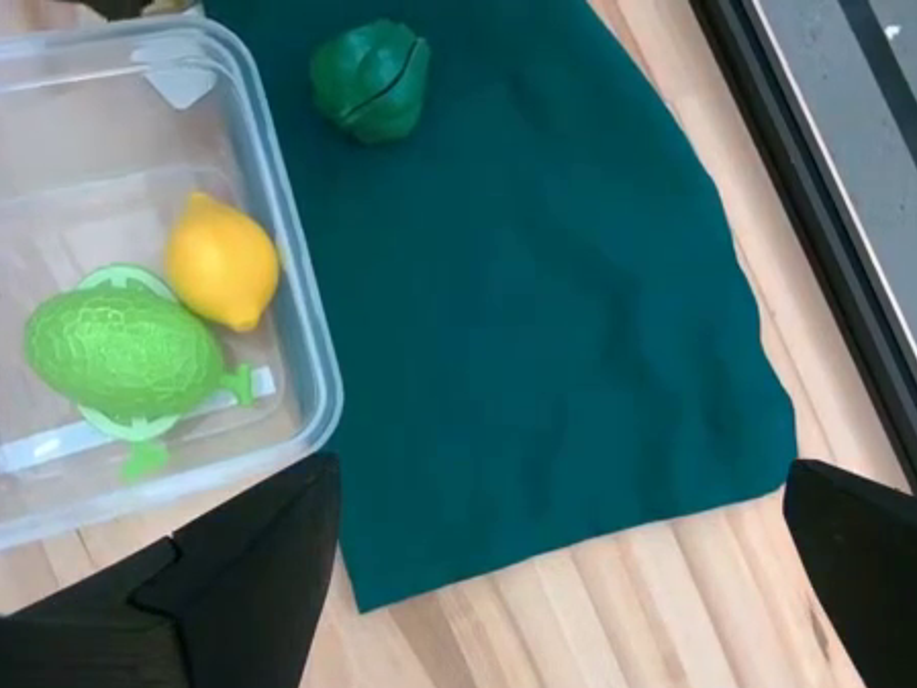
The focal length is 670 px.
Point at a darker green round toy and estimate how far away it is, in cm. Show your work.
Pixel: (370, 84)
Edges: (311, 81), (425, 81)
Span in the image = 425 − 311 = 114 px
True span ≈ 4.9 cm
Depth = focal length × true span ÷ span in the image = 670 × 4.9 ÷ 114 = 28.8 cm
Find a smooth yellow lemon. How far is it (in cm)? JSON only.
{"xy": [227, 262], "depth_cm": 26.1}
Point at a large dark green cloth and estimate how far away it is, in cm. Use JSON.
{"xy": [523, 288], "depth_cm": 32.0}
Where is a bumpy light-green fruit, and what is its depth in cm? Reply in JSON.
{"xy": [121, 348], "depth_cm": 24.2}
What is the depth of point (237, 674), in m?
0.07
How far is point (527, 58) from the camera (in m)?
0.32
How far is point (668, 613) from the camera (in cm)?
32.0
